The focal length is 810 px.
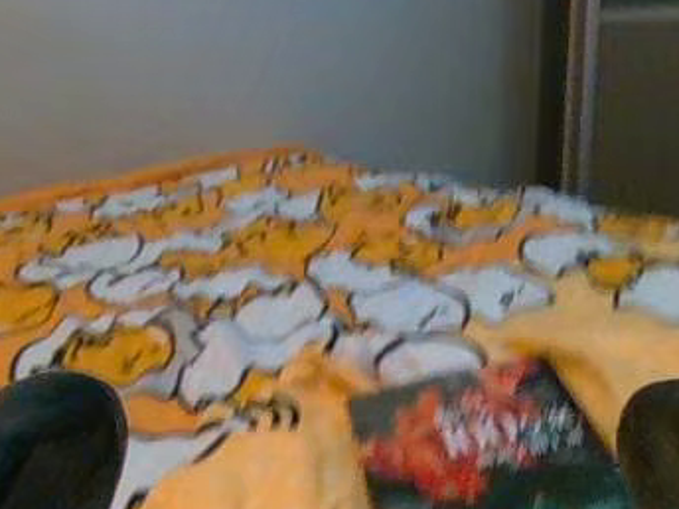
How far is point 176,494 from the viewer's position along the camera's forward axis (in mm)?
453

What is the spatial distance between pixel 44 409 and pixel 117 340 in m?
0.67

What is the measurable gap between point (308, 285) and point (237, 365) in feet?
0.65

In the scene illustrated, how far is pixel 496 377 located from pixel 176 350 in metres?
0.30

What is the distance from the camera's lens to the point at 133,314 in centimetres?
78.7

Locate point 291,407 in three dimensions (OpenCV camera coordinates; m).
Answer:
(-0.033, 0.103, 0.530)

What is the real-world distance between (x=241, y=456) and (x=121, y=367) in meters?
0.23

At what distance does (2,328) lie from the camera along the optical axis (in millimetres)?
779

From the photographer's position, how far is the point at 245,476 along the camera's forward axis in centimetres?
45.9

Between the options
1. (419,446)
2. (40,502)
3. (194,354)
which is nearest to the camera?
(40,502)

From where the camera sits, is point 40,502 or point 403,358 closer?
point 40,502

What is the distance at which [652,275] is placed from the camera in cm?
77.0

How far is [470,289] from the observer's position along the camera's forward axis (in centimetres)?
78.1

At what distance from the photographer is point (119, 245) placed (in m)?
1.01

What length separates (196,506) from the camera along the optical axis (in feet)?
1.45

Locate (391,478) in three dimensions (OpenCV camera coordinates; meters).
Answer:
(0.030, 0.131, 0.460)

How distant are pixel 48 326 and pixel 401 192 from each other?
0.54 m

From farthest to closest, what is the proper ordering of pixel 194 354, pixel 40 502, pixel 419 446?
pixel 194 354 → pixel 419 446 → pixel 40 502

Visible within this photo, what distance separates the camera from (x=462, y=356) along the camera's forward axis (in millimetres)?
552

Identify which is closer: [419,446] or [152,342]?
[419,446]

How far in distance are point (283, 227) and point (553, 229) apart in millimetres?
332

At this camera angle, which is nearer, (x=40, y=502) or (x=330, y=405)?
(x=40, y=502)

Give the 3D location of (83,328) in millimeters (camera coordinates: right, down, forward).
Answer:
(-247, 72, 762)
